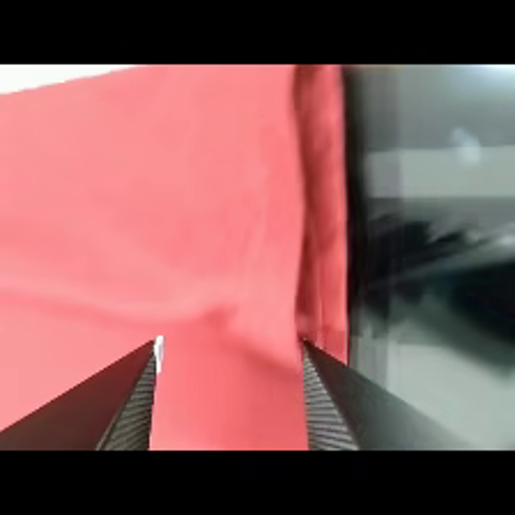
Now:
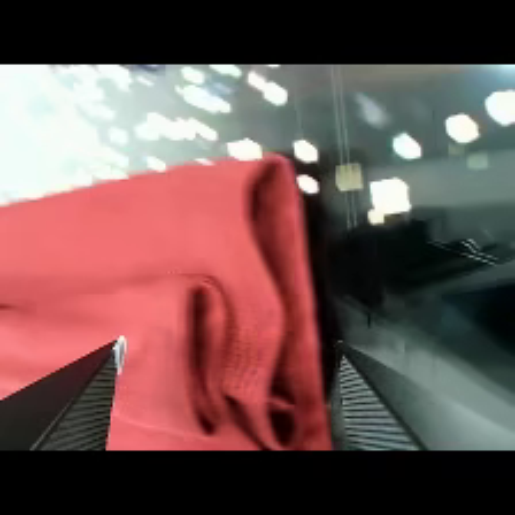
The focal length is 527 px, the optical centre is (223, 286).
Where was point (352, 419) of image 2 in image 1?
on the gripper
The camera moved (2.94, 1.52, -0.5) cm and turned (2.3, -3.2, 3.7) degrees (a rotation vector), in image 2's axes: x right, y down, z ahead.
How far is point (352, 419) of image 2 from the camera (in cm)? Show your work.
In image 1: it moves with the camera, so can't triangulate
Depth ~ 16.8 cm
